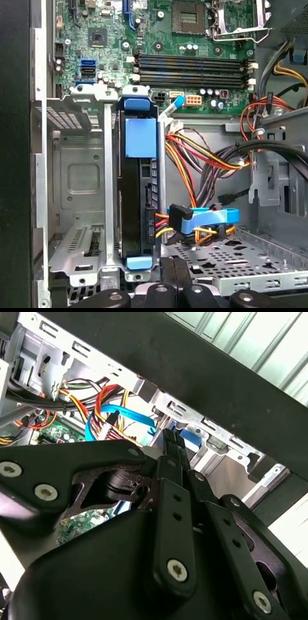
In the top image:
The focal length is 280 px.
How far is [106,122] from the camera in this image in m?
0.189

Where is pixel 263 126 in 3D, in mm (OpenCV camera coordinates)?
(134, -33, 341)

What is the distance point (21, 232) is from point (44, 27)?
12.6cm

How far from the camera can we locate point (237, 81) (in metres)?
0.350

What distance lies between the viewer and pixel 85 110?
226mm

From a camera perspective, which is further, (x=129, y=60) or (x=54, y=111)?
(x=129, y=60)

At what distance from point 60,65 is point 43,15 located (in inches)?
5.74

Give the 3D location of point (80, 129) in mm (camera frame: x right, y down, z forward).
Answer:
(-84, -28, 317)

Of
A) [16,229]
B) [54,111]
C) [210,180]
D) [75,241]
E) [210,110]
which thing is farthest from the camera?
[210,110]

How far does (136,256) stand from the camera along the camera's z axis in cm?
18.5

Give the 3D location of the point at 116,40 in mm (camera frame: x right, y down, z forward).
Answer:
(-45, -136, 336)

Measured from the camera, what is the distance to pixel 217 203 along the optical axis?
35.9 centimetres

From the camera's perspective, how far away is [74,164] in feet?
1.093

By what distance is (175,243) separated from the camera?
0.295 metres

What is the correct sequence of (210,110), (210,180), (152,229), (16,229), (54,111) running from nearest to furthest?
(16,229) < (152,229) < (54,111) < (210,180) < (210,110)

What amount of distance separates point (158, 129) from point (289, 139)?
6.72 inches

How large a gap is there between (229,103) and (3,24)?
26.5cm

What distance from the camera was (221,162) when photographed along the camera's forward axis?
0.916ft

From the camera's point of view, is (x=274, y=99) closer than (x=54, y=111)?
No

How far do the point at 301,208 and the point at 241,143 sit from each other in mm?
92

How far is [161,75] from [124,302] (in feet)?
0.912

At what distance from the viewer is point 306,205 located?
26.8 centimetres
